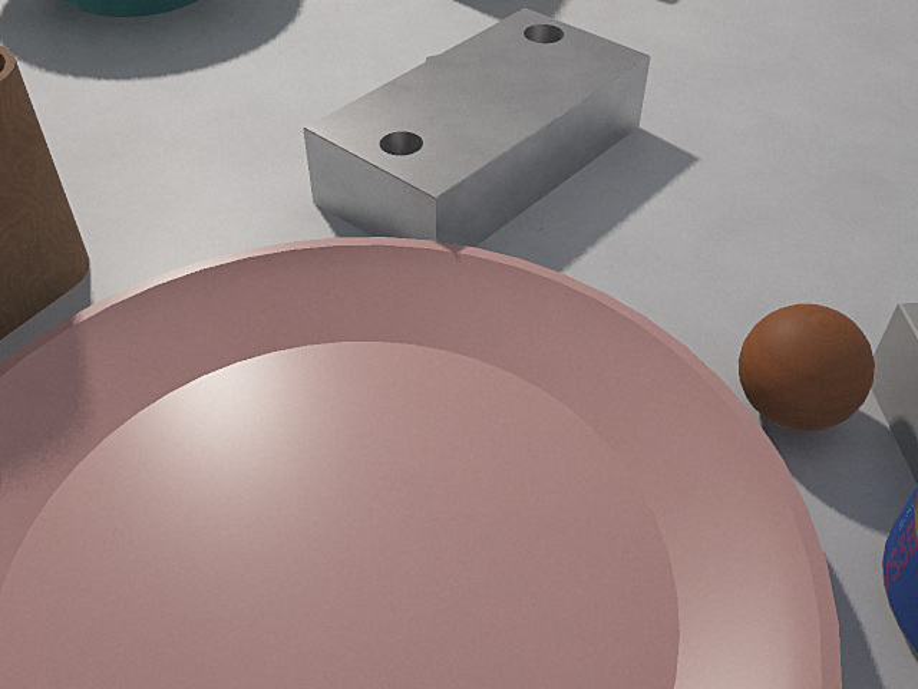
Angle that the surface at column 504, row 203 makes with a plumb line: 0 deg
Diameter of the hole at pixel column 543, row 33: 0.02 m
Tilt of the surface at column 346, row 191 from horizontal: 90 deg
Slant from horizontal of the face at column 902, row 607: 90 deg
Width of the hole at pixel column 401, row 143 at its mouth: 0.02 m
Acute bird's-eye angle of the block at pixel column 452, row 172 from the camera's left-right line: 49 deg
